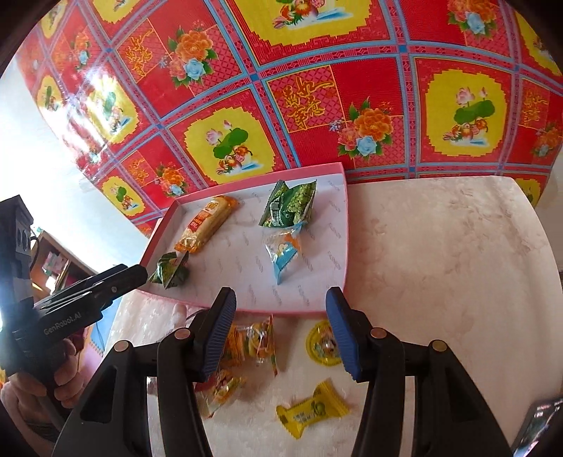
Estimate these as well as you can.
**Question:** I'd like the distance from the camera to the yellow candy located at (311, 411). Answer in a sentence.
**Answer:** From the viewpoint of this photo, the yellow candy located at (311, 411) is 11.2 centimetres away.

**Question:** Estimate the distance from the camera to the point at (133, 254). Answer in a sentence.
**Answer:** The distance between the lens and the point at (133, 254) is 63.0 centimetres.

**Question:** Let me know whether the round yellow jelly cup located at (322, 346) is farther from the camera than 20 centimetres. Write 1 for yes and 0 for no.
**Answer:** 0

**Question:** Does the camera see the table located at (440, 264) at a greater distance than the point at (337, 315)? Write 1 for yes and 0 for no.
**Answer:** 1

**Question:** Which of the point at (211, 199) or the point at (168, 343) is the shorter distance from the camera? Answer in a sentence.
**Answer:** The point at (211, 199) and the point at (168, 343) differ in depth, and the closer of them is the point at (168, 343).

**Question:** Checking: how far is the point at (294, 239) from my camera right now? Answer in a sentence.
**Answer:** In camera coordinates, the point at (294, 239) has a depth of 19.5 centimetres.

